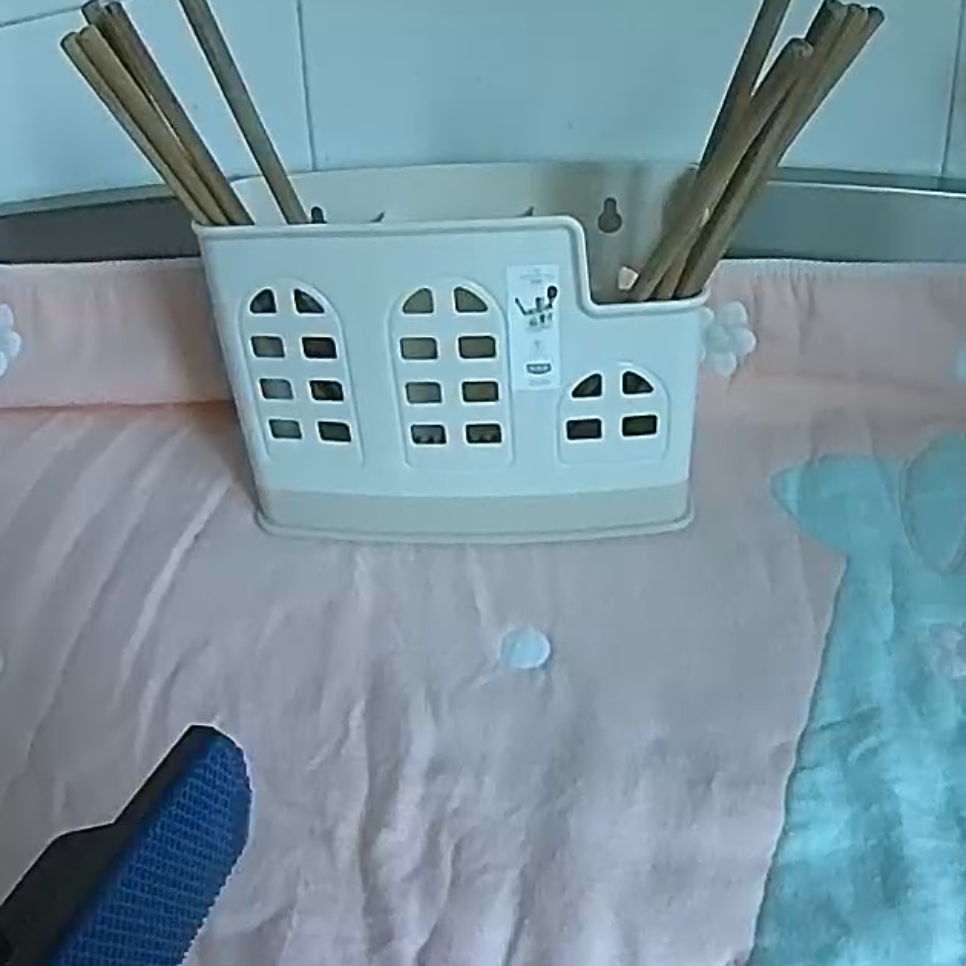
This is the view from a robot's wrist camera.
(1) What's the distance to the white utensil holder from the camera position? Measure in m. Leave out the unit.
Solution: 0.353
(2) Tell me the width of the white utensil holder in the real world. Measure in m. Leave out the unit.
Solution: 0.187
